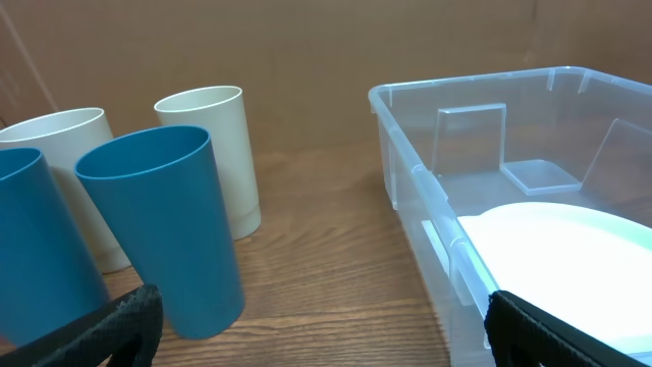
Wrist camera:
> I'd like the distance from the camera to the container at (501, 139). [centimeters] Answer in a sentence.
Measured from the camera, the container at (501, 139) is 45.4 centimetres away.
> The blue cup at (146, 173) sideways from the fingers: how far? [centimeters] Answer in a sentence.
To be in line with the blue cup at (146, 173), the fingertips should slide 10.9 centimetres to the left.
> I'm aiming for the container at (501, 139): left or right from here? Answer in a sentence.
To reach the container at (501, 139), the hand has to go right.
